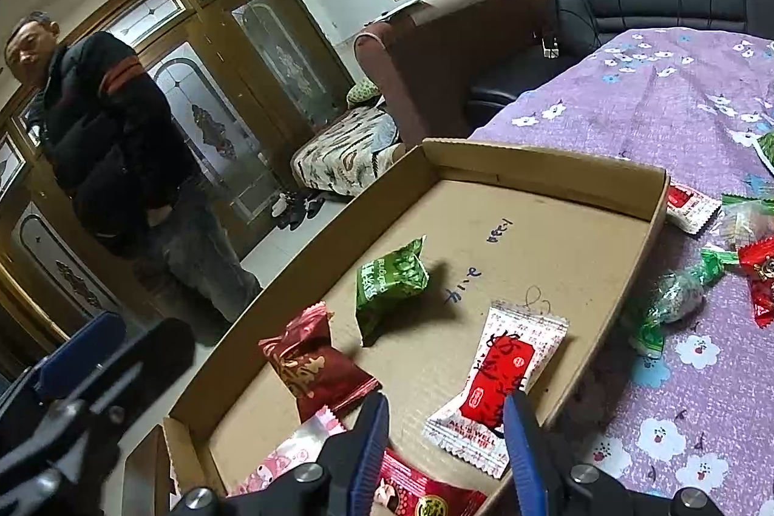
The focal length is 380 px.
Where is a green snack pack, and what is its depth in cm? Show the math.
Position in the image: (390, 280)
Edge pixels: (355, 316), (422, 249)
Span in the image = sqrt((422 - 355)**2 + (316 - 249)**2) = 95 px
Physical span ~ 5.4 cm
Distance from the camera = focal length * physical span / span in the image = 380 * 5.4 / 95 = 21.6 cm
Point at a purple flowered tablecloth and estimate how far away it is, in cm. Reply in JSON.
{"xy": [751, 425], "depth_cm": 10.8}
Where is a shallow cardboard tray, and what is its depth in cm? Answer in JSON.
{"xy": [545, 164], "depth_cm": 22.3}
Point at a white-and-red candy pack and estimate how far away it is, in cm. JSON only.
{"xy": [499, 377], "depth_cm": 15.4}
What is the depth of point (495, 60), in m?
1.227
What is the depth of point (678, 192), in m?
0.189
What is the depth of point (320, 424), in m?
0.182
